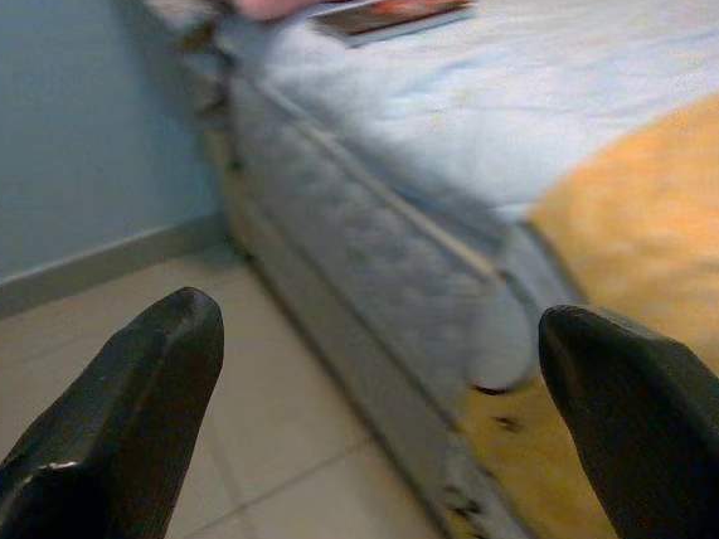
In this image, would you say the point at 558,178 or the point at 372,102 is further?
the point at 372,102

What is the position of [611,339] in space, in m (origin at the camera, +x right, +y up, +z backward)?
(0.040, -0.011, -0.082)

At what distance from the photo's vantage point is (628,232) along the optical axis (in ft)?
1.08

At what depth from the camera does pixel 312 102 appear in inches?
25.67

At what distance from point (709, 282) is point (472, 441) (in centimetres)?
24.6

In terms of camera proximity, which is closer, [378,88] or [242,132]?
[378,88]

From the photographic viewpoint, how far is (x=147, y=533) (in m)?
0.07

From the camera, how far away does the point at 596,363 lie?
0.280ft

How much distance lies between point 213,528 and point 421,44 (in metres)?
0.77

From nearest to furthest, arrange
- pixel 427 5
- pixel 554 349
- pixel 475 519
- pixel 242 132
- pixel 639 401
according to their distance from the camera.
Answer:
pixel 639 401, pixel 554 349, pixel 475 519, pixel 427 5, pixel 242 132

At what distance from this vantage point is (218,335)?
101 mm

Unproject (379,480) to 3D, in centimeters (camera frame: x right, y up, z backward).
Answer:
(3.2, -34.3, -83.6)

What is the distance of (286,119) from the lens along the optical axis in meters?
0.72

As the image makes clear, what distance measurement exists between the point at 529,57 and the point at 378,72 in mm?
165

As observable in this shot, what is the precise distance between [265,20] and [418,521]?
2.707 feet

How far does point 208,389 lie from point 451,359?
41.0cm

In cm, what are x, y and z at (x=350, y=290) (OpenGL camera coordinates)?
(-1.2, -2.7, -65.7)

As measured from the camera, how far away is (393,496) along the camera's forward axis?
81.8 centimetres

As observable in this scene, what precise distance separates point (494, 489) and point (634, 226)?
0.26 metres

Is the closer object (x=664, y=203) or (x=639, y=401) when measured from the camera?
(x=639, y=401)

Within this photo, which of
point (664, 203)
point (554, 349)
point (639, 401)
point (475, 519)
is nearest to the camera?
point (639, 401)

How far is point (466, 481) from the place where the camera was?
0.50 meters

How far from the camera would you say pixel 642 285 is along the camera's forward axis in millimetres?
308
